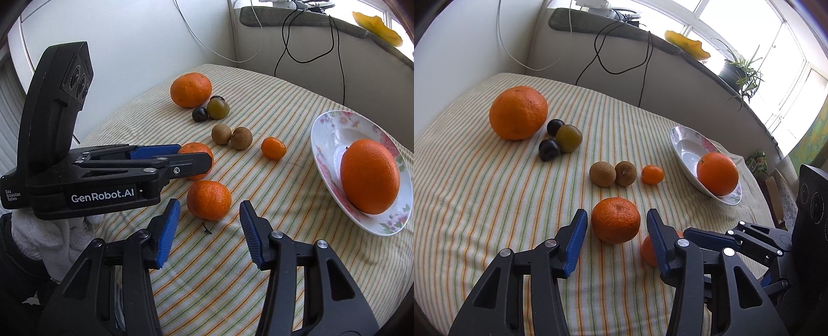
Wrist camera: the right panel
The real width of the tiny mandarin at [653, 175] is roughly three centimetres.
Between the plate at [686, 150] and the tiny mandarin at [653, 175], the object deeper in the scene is the plate.
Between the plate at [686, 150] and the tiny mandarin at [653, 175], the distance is fourteen centimetres.
